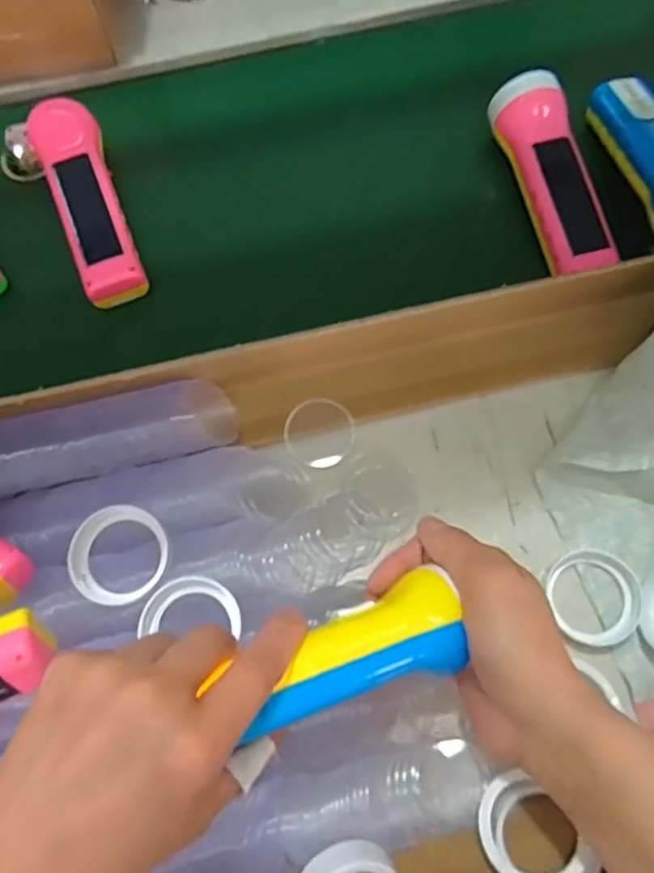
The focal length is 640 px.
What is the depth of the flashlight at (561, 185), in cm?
45.9
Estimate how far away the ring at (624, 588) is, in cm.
37.3
